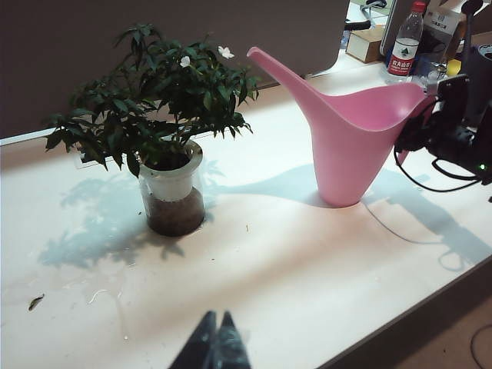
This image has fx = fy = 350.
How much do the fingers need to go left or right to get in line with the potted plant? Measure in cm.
left: 8.8
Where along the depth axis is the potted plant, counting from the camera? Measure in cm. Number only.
40.5
